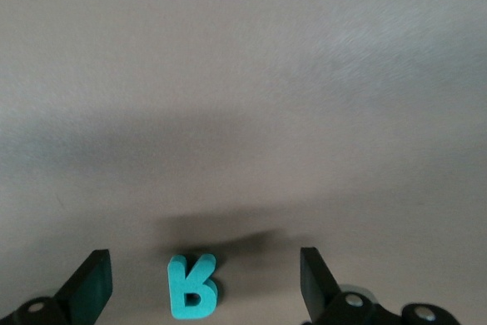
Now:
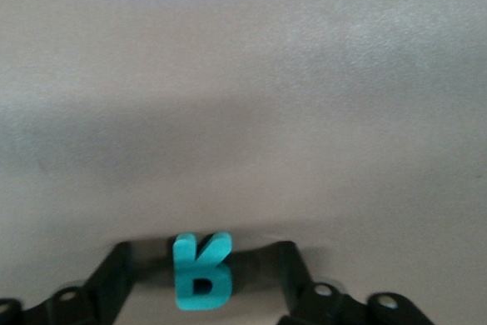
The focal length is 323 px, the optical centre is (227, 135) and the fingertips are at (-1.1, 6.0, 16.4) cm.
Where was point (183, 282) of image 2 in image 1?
[176, 295]
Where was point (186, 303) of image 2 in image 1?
[179, 313]
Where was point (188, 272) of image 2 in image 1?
[180, 288]
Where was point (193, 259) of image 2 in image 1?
[184, 277]
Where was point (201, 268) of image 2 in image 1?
[190, 284]
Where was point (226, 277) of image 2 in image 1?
[212, 290]
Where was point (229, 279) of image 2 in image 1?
[214, 292]
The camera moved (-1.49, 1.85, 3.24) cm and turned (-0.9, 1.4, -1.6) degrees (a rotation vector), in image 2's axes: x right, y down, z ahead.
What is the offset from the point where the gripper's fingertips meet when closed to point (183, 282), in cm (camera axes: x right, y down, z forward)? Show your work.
In image 1: (176, 295)
Lens distortion: small
Without the rotation = (176, 295) rotated by (0.9, -1.4, 1.6) degrees = (164, 288)
Disparity in x = 164 − 183 = -19 px
Pixels from centre = 164 − 227 = -63 px
Depth = (focal length × move right − pixels from centre × move ahead) / disparity = (323 × (-1.49) − (-63) × 3.24) / (-19) = (-481.27 − (-204.12)) / (-19) = -277.15 / (-19) = 14.6 cm
Right of the camera = (x − centre x) × depth / focal length = (183 − 227) × 14.6 / 323 = -2.0 cm
Down from the camera = (y − centre y) × depth / focal length = (282 − 135) × 14.6 / 323 = 6.6 cm
From the fingertips = (right, down, depth) − fingertips = (-2.0, 6.6, 14.6) − (-1.1, 6.0, 16.4) = (-0.9, 0.6, -1.8) cm
Between the fingers? yes
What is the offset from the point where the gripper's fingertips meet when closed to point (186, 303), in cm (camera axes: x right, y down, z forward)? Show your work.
In image 1: (179, 313)
Lens distortion: small
Without the rotation = (179, 313) rotated by (0.9, -1.4, 1.6) degrees = (166, 306)
Disparity in x = 166 − 186 = -20 px
Pixels from centre = 166 − 227 = -61 px
Depth = (focal length × move right − pixels from centre × move ahead) / disparity = (323 × (-1.49) − (-61) × 3.24) / (-20) = (-481.27 − (-197.64)) / (-20) = -283.63 / (-20) = 14.2 cm
Right of the camera = (x − centre x) × depth / focal length = (186 − 227) × 14.2 / 323 = -1.8 cm
Down from the camera = (y − centre y) × depth / focal length = (303 − 135) × 14.2 / 323 = 7.4 cm
From the fingertips = (right, down, depth) − fingertips = (-1.8, 7.4, 14.2) − (-1.1, 6.0, 16.4) = (-0.7, 1.4, -2.2) cm
Between the fingers? maybe
